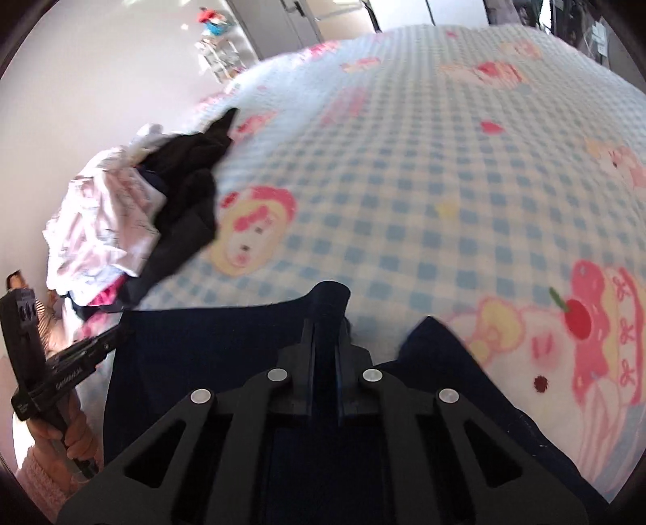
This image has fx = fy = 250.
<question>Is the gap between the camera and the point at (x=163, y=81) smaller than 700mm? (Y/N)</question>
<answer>N</answer>
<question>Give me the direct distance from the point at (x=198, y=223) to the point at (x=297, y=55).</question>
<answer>936mm</answer>
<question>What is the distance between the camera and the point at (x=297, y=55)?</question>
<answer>761mm</answer>
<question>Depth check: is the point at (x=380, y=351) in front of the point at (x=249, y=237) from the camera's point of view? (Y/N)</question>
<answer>Y</answer>
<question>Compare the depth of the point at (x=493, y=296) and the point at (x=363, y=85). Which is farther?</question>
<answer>The point at (x=363, y=85)</answer>
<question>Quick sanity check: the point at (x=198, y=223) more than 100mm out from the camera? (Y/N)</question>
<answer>Y</answer>
